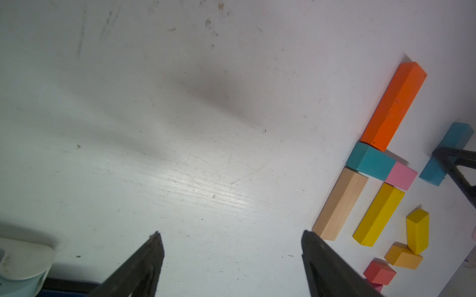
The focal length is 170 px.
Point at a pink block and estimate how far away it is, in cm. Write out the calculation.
Position in the image: (402, 175)
Endpoints: (396, 187), (406, 167)
Apparent span = √((406 − 396)² + (187 − 167)²) = 22 px
Actual span ≈ 2.9 cm
Depth = focal length × actual span ÷ apparent span = 170 × 2.9 ÷ 22 = 22.4 cm
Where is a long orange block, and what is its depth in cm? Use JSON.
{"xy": [410, 75], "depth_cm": 17.5}
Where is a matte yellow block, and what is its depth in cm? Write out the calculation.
Position in the image: (400, 257)
Endpoints: (397, 266), (409, 249)
Apparent span = √((409 − 397)² + (266 − 249)²) = 21 px
Actual span ≈ 3.6 cm
Depth = focal length × actual span ÷ apparent span = 170 × 3.6 ÷ 21 = 29.1 cm
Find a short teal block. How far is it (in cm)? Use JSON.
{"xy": [369, 161], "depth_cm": 19.4}
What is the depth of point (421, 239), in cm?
29.3
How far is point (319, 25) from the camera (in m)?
0.14
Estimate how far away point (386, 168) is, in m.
0.21
